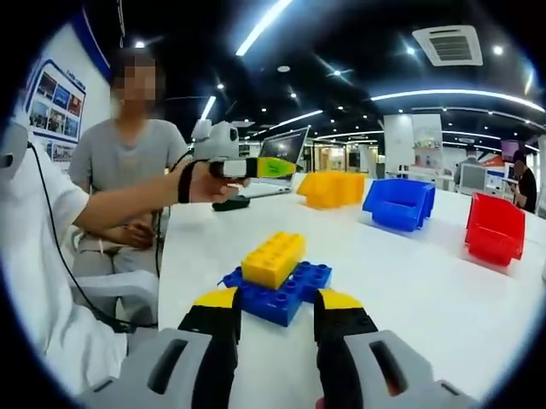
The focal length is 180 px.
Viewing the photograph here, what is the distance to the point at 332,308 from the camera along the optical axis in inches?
3.17

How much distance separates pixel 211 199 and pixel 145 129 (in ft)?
1.492

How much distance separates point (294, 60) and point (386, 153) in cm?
358.7

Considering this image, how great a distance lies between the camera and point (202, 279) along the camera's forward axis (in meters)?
0.169

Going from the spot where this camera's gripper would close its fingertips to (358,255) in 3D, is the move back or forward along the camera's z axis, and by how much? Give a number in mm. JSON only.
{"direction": "forward", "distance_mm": 76}

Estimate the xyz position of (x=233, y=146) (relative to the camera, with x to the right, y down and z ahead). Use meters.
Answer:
(-0.077, -0.107, 0.300)

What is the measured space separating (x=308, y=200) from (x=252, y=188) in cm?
30.3

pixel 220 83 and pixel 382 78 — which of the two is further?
pixel 220 83

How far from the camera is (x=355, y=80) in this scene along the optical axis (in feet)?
8.956

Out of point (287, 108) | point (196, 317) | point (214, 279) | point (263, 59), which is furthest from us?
point (287, 108)

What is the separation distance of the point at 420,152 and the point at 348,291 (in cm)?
415.0

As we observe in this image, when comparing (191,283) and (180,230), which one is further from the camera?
(180,230)

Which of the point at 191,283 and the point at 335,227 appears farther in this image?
the point at 335,227

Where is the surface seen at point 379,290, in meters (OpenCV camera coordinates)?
(0.096, 0.079, 0.135)

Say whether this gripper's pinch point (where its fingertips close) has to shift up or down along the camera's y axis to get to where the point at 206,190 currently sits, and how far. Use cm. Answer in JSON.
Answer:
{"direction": "up", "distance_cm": 8.4}

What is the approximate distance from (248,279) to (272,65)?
351.5 cm

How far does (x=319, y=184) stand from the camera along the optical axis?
0.430 metres

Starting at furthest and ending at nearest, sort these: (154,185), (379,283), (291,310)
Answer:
(154,185), (379,283), (291,310)

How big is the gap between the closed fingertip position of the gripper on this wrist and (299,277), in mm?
6

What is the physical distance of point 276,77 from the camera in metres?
2.918

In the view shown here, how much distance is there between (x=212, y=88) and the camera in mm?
3160

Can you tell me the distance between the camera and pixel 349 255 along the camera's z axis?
206 mm

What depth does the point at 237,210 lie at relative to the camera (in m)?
0.443

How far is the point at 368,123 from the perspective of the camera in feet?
14.820

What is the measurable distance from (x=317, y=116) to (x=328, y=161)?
1.422 m

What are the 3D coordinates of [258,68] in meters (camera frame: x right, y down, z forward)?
(-0.330, -2.563, 2.608)

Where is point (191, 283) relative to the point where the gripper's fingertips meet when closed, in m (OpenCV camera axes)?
(-0.100, 0.025, 0.033)
